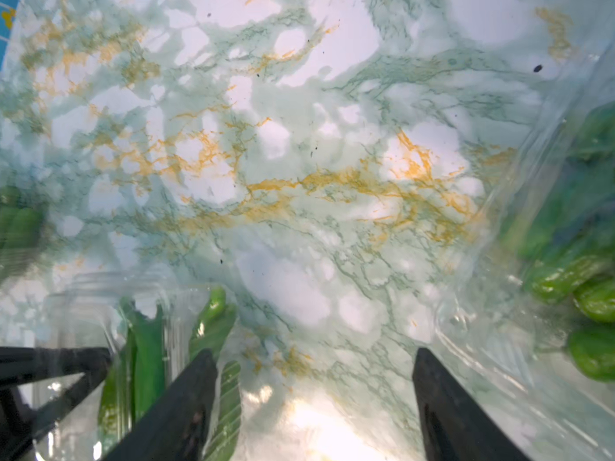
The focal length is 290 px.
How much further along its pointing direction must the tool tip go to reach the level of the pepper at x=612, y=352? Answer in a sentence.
Depth-wise, along the approach, the pepper at x=612, y=352 lies in front of the fingers by 2.2 centimeters.

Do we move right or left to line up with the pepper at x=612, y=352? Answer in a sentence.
Aligning the TCP with the pepper at x=612, y=352 requires a shift to the right.

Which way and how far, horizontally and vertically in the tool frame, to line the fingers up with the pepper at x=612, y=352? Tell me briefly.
Shift 13.0 centimeters to the right and 2.2 centimeters down.

